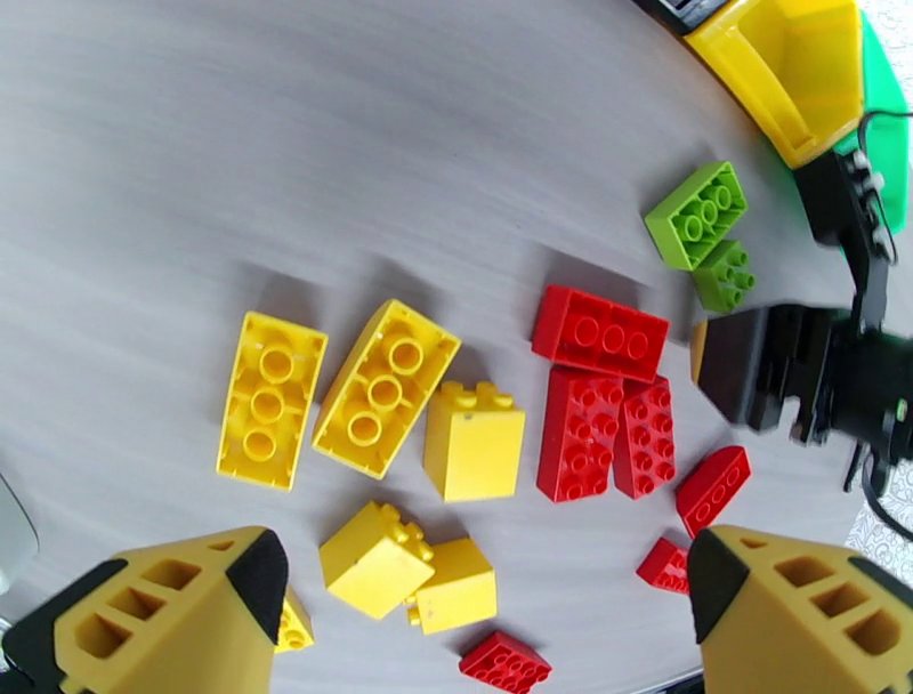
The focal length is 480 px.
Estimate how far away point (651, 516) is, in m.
0.28
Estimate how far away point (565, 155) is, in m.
0.21
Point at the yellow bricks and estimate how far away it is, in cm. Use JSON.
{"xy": [382, 388], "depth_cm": 18.4}
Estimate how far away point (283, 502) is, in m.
0.19
